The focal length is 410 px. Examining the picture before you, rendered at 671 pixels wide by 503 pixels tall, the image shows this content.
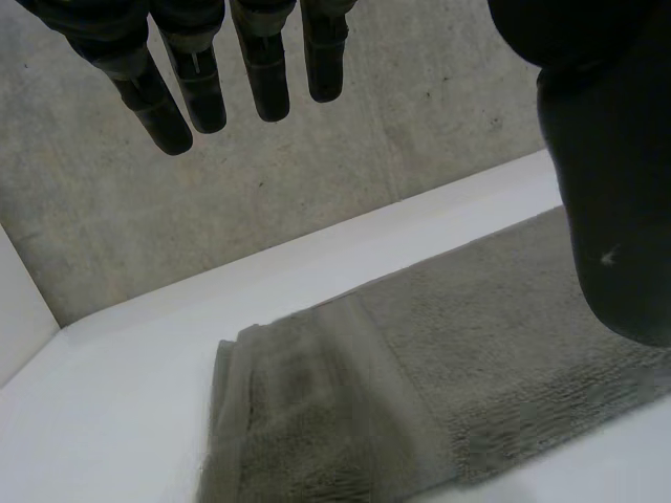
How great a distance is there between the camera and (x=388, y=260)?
0.45 m

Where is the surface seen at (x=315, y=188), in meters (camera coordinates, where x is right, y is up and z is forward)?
(-0.035, 0.109, 0.668)

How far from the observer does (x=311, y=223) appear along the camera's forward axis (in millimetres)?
679

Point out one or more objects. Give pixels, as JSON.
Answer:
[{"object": "towel", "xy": [472, 357]}]

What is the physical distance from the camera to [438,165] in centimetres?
71.0

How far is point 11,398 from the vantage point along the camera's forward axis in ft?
1.36

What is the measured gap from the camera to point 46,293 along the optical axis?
1.992 ft

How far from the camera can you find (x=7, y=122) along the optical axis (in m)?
0.55

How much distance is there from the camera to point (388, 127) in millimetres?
675

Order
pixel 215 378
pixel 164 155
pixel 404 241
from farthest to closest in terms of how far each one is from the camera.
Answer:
pixel 164 155, pixel 404 241, pixel 215 378

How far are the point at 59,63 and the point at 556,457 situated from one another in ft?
2.27

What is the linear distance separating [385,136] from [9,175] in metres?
0.55

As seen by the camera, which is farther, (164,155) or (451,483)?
(164,155)

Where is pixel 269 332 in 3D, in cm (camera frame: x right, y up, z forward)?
(-5.8, -6.7, 35.6)

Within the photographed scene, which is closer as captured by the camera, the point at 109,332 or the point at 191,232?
the point at 109,332

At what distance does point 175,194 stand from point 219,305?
231mm

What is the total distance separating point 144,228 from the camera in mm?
621

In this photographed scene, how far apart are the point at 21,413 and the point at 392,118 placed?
608mm
